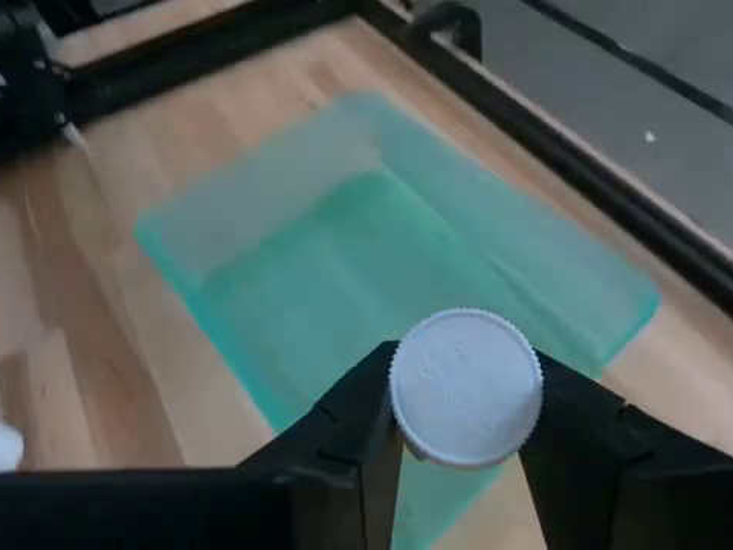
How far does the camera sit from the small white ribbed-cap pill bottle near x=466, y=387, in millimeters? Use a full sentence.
The camera sees the small white ribbed-cap pill bottle near x=466, y=387 at a depth of 84 millimeters.
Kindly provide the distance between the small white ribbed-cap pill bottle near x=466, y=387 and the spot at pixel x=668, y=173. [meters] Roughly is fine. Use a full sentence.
The actual distance between the small white ribbed-cap pill bottle near x=466, y=387 and the spot at pixel x=668, y=173 is close to 1.82 meters.
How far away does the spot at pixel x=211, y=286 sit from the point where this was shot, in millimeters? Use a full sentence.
The spot at pixel x=211, y=286 lies at roughly 368 millimeters from the camera.
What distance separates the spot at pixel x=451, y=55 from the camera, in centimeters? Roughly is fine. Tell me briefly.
The spot at pixel x=451, y=55 sits 48 centimeters from the camera.
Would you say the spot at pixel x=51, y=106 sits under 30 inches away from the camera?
Yep.
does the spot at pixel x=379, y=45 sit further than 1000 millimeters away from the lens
Nope.
